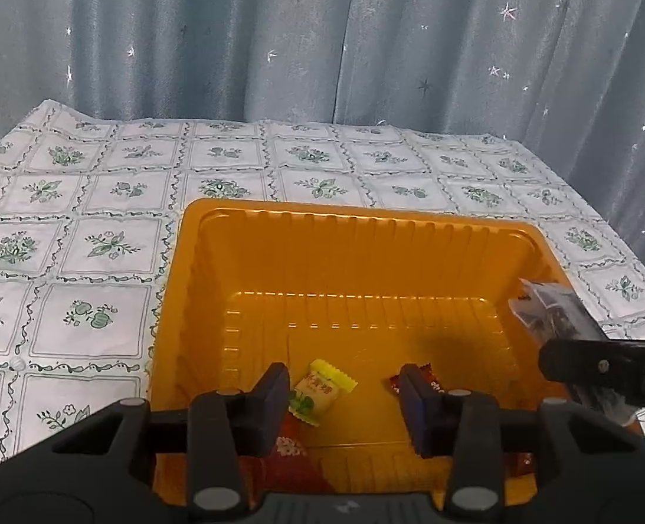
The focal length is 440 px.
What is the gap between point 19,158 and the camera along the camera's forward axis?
42.1cm

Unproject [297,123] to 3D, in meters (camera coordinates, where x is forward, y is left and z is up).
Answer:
(0.605, 0.037, 0.197)

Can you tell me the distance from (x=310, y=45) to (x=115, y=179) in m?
0.310

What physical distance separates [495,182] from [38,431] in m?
0.558

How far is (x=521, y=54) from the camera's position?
601mm

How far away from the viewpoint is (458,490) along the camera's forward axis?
0.200ft

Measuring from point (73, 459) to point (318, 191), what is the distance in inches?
16.10

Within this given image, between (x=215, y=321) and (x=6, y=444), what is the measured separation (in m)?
0.165

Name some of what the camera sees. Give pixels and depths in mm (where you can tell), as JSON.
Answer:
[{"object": "red wrapper", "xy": [426, 376]}, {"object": "blue-grey star-dotted curtain", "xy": [299, 11], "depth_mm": 510}, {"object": "worktop", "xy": [63, 247], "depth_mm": 336}, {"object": "orange tray", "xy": [352, 259], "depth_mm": 323}, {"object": "yellow-and-green candy", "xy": [323, 392], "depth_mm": 262}]

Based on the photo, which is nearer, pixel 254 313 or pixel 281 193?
pixel 254 313

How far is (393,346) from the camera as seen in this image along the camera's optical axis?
1.016 feet

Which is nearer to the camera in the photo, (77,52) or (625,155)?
(77,52)

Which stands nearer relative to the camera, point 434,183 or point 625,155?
point 434,183

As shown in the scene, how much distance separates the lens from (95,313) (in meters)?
0.290

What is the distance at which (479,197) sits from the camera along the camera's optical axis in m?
0.501

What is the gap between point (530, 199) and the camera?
521mm

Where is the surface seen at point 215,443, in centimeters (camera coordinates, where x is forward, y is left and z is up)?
(7.7, 2.1, -3.4)

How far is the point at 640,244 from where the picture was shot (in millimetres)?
1064
